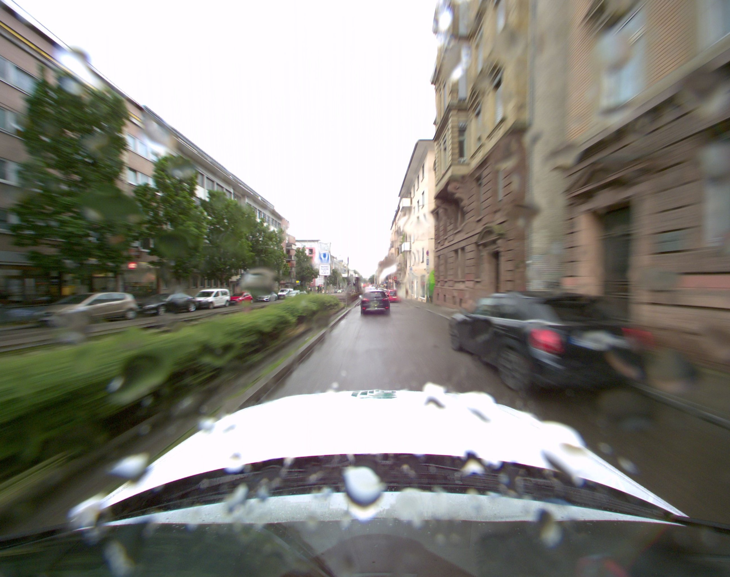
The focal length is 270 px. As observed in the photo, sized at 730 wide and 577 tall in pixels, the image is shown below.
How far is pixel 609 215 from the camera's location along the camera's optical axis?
7256 millimetres

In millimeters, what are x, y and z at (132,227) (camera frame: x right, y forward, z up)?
(-15167, 17440, 3715)

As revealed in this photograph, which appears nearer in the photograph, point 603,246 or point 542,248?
point 603,246

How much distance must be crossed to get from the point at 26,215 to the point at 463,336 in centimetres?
2243

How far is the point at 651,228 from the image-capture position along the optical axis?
18.0ft

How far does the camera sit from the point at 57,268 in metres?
14.6

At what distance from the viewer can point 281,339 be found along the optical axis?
6766mm

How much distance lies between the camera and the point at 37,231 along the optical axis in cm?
1410

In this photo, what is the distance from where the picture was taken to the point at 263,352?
5737 millimetres

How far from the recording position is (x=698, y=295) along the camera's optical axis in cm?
461

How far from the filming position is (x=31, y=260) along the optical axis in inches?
589

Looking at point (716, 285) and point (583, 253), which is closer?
point (716, 285)

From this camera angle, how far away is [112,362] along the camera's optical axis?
2526 millimetres

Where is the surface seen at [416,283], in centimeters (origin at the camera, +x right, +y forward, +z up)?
(588, 3491, 46)

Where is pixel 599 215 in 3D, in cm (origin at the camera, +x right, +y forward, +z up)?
(594, 707, 181)

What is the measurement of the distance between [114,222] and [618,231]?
2263 cm

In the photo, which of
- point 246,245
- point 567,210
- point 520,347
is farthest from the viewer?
point 246,245

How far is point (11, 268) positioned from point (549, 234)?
28436 mm

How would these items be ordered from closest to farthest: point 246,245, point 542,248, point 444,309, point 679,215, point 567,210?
point 679,215, point 567,210, point 542,248, point 444,309, point 246,245

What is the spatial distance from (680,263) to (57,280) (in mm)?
30144

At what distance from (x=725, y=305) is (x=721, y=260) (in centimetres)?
74

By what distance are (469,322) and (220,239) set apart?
107ft
